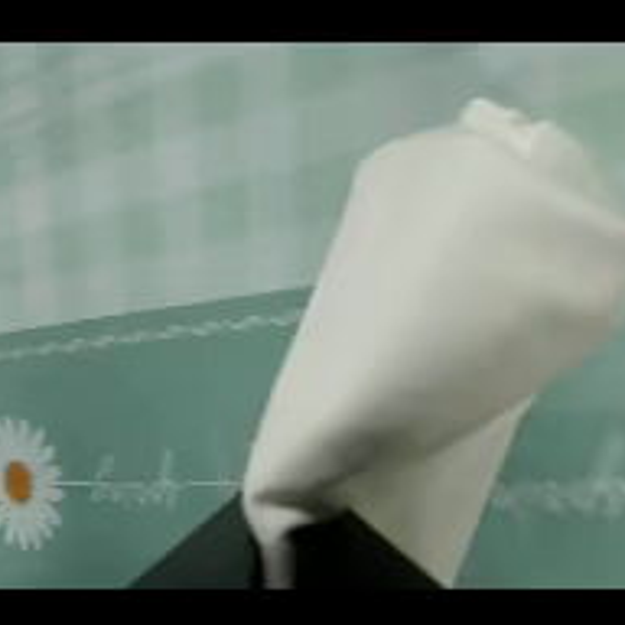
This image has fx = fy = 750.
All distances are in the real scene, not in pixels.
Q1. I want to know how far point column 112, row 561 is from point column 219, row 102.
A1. 36.2 cm.

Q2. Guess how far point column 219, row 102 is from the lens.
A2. 49.2 cm.

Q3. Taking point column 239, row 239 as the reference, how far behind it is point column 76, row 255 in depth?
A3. 8.0 cm.

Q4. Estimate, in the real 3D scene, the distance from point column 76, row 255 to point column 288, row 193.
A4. 19.8 cm.

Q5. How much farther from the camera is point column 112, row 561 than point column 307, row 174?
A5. 11.9 cm.

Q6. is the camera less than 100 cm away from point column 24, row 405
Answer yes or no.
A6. Yes.

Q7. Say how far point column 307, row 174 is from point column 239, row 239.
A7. 6.5 cm.

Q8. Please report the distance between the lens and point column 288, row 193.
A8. 47.2 cm.

